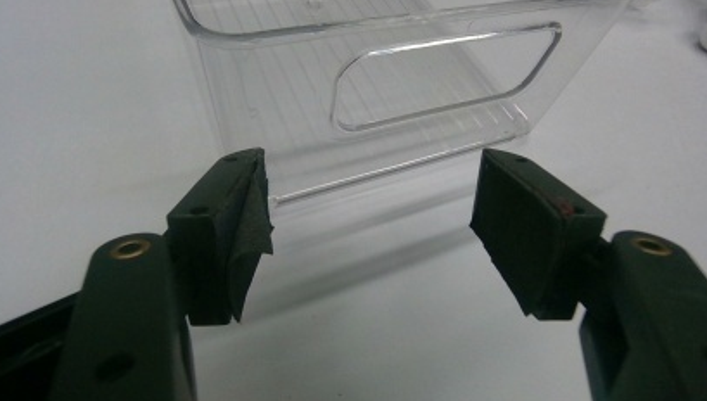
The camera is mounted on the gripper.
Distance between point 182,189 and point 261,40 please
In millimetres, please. 90 millimetres.
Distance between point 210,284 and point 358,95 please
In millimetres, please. 143 millimetres.
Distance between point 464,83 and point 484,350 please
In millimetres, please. 144 millimetres.
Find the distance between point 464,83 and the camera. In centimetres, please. 21.4 centimetres.
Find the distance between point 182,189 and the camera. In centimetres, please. 15.4 centimetres.
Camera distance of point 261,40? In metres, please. 0.086 metres.
